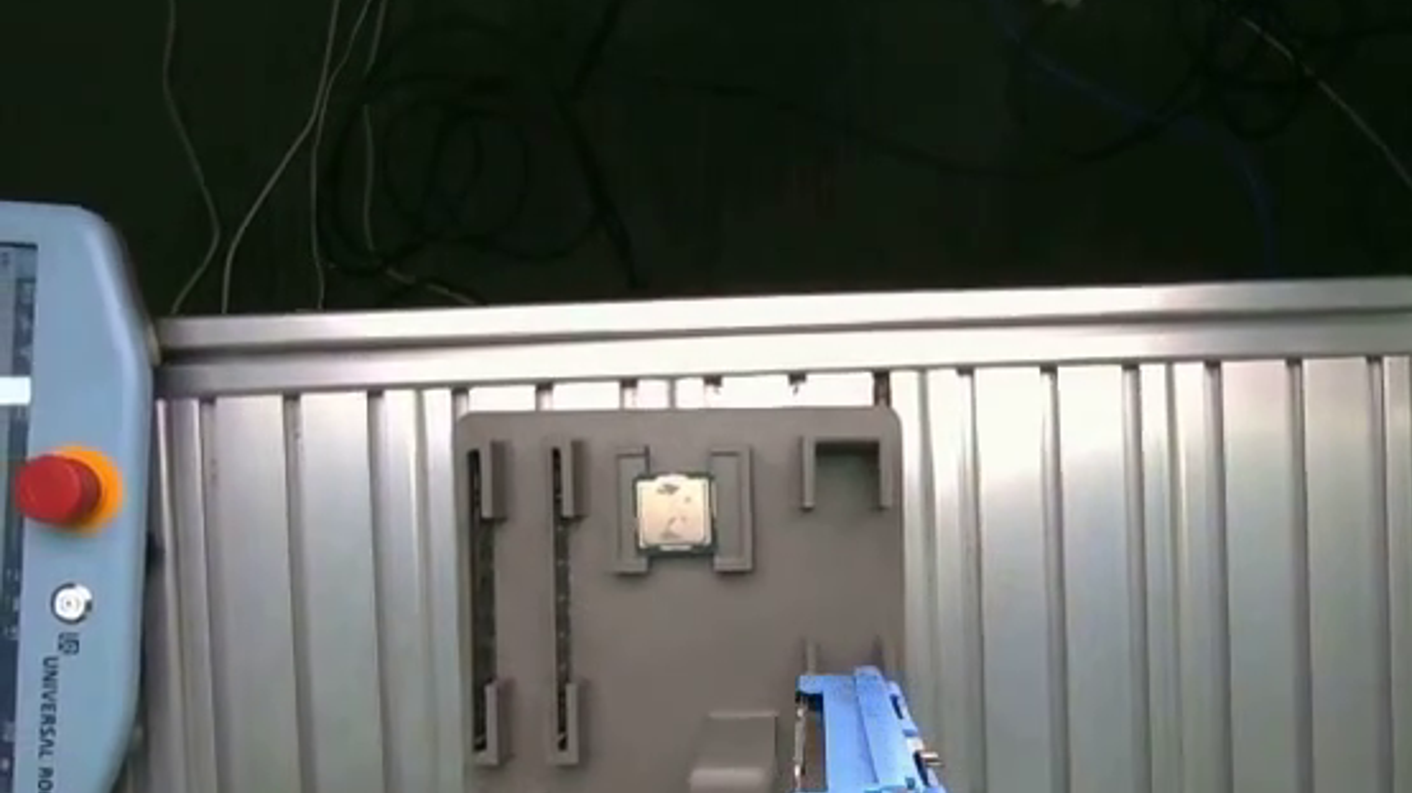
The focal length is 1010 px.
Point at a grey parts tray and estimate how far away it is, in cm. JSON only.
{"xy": [768, 641], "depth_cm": 47.1}
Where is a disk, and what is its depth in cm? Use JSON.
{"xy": [862, 758], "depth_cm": 17.8}
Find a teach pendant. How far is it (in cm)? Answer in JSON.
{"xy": [49, 562], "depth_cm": 43.7}
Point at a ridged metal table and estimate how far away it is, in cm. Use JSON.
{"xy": [1222, 669], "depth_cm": 48.7}
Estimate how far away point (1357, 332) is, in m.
0.484
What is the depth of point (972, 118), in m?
1.319
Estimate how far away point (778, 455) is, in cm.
47.0
